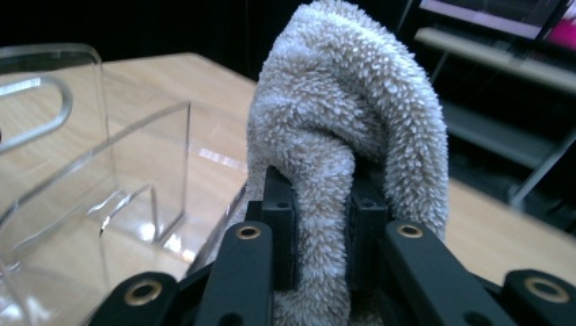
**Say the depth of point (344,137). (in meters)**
0.083 meters or so.

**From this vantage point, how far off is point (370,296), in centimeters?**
8.2 centimeters.

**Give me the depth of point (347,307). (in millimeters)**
It's roughly 78 millimeters from the lens.

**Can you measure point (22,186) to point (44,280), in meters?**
I get 0.114 meters.

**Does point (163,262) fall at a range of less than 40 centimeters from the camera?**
yes

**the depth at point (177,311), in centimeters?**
Roughly 5.6 centimeters.

